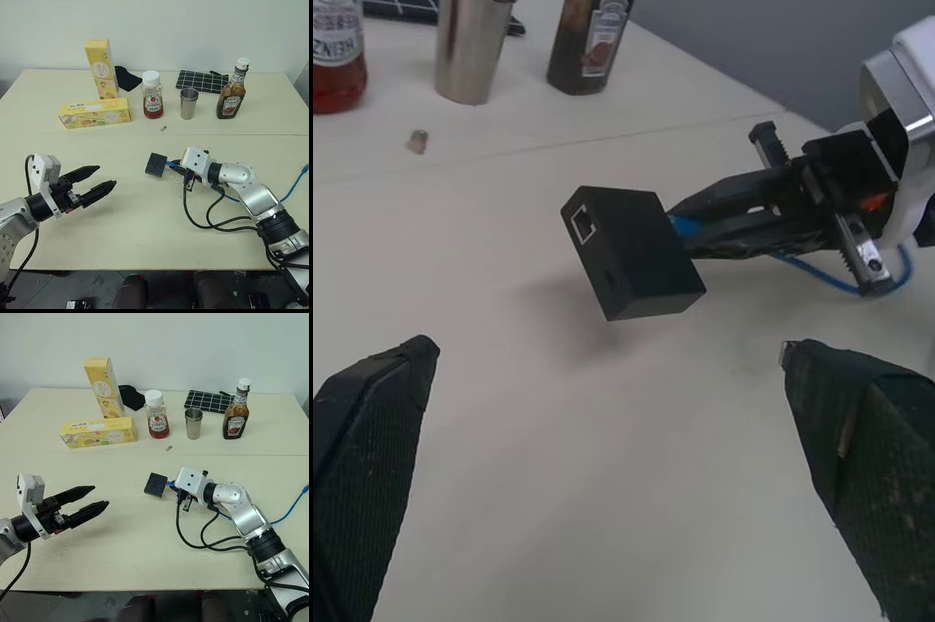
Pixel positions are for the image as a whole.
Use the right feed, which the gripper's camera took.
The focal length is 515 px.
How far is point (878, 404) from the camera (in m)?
0.070
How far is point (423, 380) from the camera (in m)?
0.097
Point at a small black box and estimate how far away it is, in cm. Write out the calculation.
Pixel: (631, 250)
Edge pixels: (606, 188), (660, 314)
Size in the image = √((660 − 606)² + (314 − 188)²) = 137 px
True size ≈ 5.8 cm
Depth = focal length × true size ÷ size in the image = 515 × 5.8 ÷ 137 = 21.8 cm
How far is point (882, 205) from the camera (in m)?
0.235
